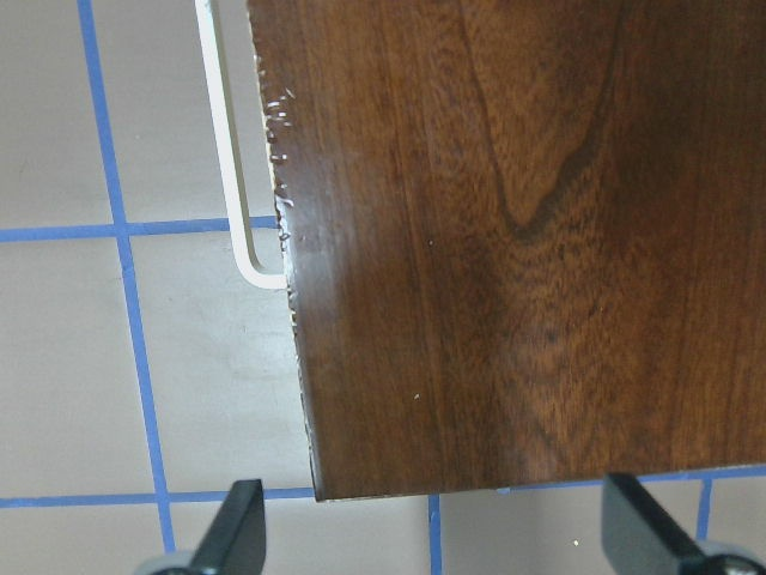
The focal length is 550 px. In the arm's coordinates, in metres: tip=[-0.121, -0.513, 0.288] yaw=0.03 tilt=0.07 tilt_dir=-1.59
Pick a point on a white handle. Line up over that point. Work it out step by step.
White handle: pixel (213, 56)
Spot straight below the gripper: (416, 387)
Gap right in the image: about -0.093 m
Gap up in the image: about 0.149 m
Image right, in the arm's axes = (cos(yaw), sin(yaw)) = (cos(0.03), sin(0.03)) = (1.000, 0.030)
Image up, in the arm's axes = (-sin(yaw), cos(yaw)) = (-0.030, 1.000)
Move = gap right * image right + gap up * image up = -0.093 * (1.000, 0.030) + 0.149 * (-0.030, 1.000) = (-0.097, 0.146) m
Target = tip + move = (-0.121, -0.513) + (-0.097, 0.146) = (-0.218, -0.367) m
Distance to move = sqrt((-0.097)^2 + 0.146^2) = 0.175 m
Already lined up (within 0.02 m)? 0.175 >= 0.02, so no
